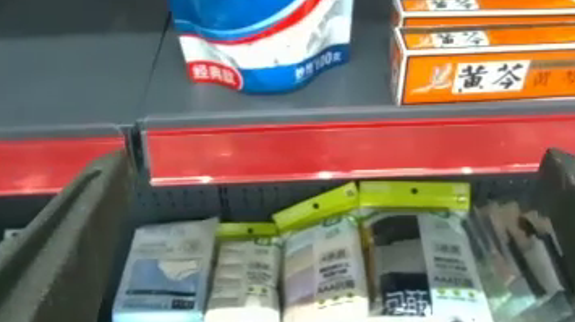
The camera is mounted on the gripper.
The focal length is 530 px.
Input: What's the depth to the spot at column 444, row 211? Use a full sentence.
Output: The spot at column 444, row 211 is at a depth of 77.7 centimetres.
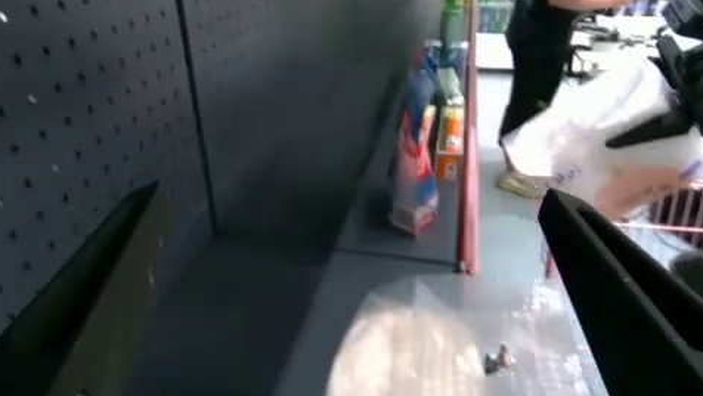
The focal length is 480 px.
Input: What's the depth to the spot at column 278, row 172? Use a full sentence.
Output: The spot at column 278, row 172 is at a depth of 72.3 centimetres.
